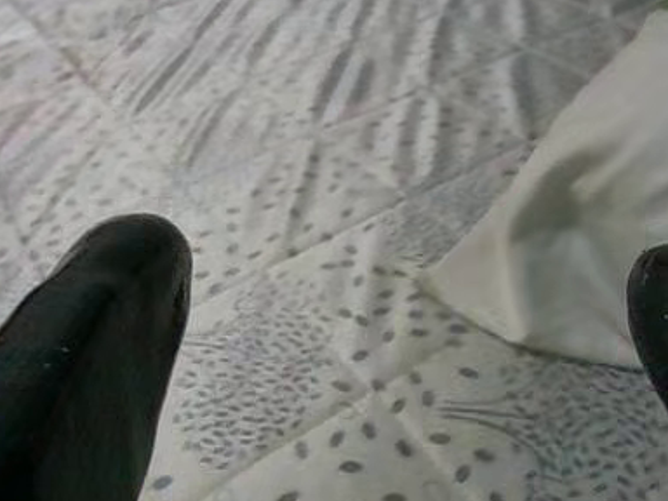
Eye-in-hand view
Q1. Find the distance between pixel x=421, y=456 and the camera.
1. 300 mm 2. 460 mm
A1. 1

Q2. At what distance from the camera does pixel x=647, y=320 appear?
1. 160 mm 2. 97 mm
A2. 2

Q3. Range to pixel x=204, y=308?
1. 742 mm 2. 194 mm 3. 379 mm
A3. 3

Q4. Give the depth of pixel x=567, y=289 relative to the camera.
1. 321 mm 2. 156 mm 3. 76 mm 4. 661 mm
A4. 1

Q5. Tell me the distance from the viewpoint to pixel x=127, y=291.
1. 660 mm 2. 326 mm 3. 161 mm 4. 79 mm
A5. 4

Q6. Of the two, pixel x=376, y=282 and pixel x=220, y=487, which is closest to the camera?
1. pixel x=220, y=487 2. pixel x=376, y=282
A6. 1

Q7. How much is the distance from pixel x=567, y=289 to pixel x=204, y=308?
1. 290 mm 2. 185 mm 3. 118 mm 4. 75 mm
A7. 2

Q8. How far is pixel x=127, y=291 to pixel x=421, y=456?
1. 124 mm 2. 242 mm
A8. 2

